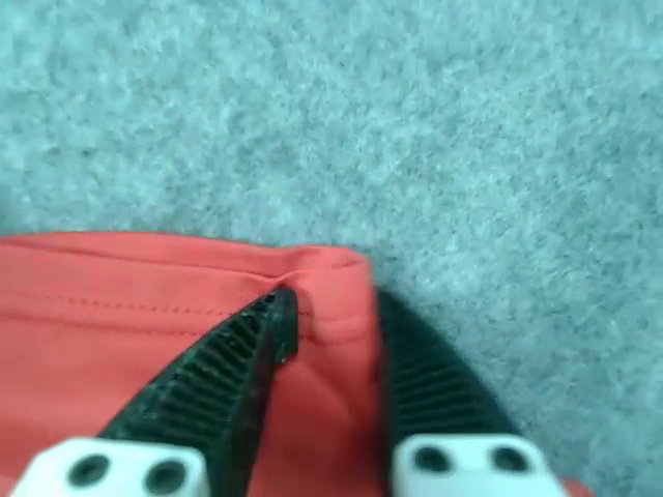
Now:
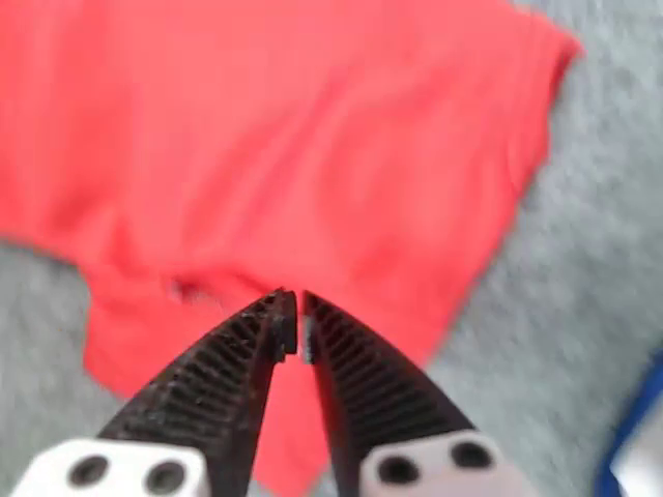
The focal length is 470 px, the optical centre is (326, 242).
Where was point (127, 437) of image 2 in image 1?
on the gripper
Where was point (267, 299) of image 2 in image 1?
on the gripper
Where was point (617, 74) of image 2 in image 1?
out of view
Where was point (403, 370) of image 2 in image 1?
on the gripper
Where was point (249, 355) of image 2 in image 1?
on the gripper
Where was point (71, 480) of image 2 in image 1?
on the gripper
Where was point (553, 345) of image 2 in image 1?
out of view
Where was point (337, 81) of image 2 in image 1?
hidden
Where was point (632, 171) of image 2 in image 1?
out of view
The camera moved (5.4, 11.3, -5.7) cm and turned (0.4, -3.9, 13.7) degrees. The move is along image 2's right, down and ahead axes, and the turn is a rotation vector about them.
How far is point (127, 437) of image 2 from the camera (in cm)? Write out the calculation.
In image 1: it moves with the camera, so can't triangulate
Depth ≈ 8.1 cm
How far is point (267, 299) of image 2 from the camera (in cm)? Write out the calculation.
In image 1: it moves with the camera, so can't triangulate
Depth ≈ 13.2 cm
